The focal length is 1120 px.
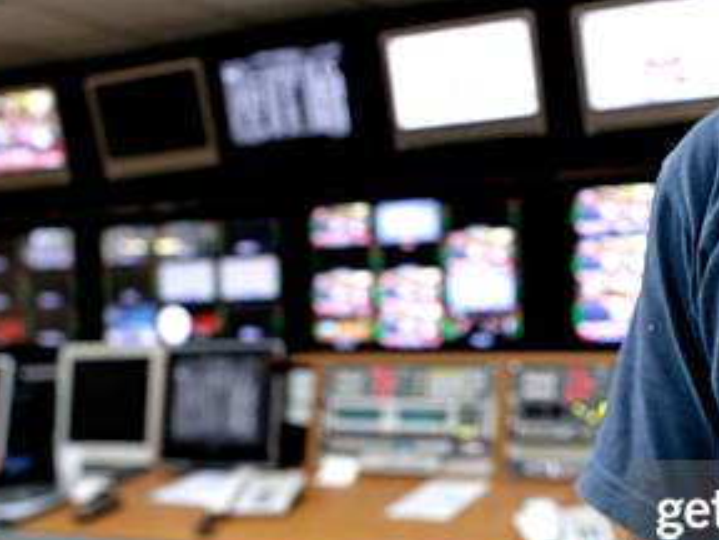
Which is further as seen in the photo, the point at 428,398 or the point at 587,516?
the point at 428,398

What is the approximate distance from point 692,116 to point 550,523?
6.78ft

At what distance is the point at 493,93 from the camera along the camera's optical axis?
14.1 feet

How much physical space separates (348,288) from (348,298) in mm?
42

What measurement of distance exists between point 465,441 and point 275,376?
2.11 feet

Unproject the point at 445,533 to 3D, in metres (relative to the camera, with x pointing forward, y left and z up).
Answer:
(2.50, -0.19, -0.60)

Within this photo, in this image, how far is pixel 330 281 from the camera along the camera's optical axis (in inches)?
188

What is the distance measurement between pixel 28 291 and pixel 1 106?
2.81ft

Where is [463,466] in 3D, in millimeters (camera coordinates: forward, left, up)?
(2927, -274, -520)

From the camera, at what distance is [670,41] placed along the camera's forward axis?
12.9 feet

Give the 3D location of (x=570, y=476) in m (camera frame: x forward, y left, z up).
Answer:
(2.76, -0.53, -0.52)

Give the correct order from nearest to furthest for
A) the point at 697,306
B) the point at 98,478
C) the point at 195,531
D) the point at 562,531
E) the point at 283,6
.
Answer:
the point at 697,306, the point at 562,531, the point at 195,531, the point at 98,478, the point at 283,6

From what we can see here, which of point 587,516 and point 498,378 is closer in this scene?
point 587,516

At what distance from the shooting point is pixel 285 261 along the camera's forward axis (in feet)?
16.1

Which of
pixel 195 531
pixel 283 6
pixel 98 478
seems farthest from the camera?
pixel 283 6

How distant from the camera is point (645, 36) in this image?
3.97m

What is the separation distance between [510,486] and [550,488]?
0.36ft

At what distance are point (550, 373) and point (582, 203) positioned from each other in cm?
146

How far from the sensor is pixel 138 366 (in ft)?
11.7

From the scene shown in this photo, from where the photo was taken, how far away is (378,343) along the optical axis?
15.2ft

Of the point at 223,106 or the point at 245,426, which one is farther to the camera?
the point at 223,106

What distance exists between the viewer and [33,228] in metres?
5.51

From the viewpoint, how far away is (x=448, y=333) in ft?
14.6
